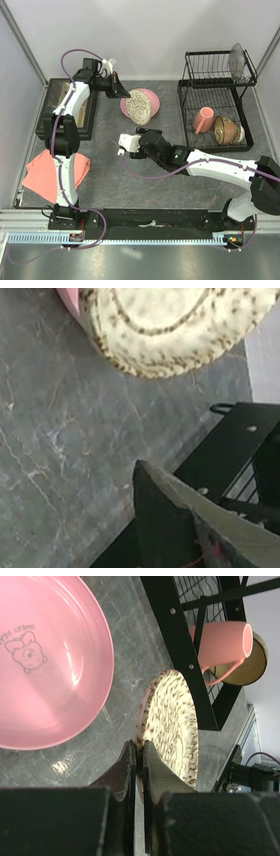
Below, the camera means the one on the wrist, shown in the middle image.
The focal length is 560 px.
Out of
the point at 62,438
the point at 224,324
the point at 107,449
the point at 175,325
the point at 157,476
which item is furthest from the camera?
the point at 107,449

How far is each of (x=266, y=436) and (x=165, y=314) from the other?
0.879 ft

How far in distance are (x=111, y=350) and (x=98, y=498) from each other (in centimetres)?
22.6

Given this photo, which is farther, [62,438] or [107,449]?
[107,449]

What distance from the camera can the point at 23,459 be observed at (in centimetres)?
36.8

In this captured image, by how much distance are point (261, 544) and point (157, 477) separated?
0.040 m

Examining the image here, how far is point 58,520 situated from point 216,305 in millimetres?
201

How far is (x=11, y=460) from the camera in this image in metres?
0.360

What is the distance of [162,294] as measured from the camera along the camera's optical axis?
0.252 metres

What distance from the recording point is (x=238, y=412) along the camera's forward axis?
55.1cm

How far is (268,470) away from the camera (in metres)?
0.600

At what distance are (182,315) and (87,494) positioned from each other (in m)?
0.201

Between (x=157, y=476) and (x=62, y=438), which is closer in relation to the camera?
(x=157, y=476)

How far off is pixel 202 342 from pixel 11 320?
137 millimetres

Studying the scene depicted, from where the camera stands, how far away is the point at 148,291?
0.804 ft

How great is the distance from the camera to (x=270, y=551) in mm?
94

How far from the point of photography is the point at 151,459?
0.495 metres

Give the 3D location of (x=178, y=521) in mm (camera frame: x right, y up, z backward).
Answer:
(7, -18, -114)

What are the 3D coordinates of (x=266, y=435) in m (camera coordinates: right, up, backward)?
(0.104, -0.005, -0.502)

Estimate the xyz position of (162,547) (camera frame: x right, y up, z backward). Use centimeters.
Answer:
(0.4, -2.6, -12.5)

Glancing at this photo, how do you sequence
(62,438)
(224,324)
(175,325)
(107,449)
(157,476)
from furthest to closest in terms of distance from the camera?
(107,449), (62,438), (224,324), (175,325), (157,476)

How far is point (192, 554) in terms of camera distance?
0.105 meters

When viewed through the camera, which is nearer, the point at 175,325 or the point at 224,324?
the point at 175,325
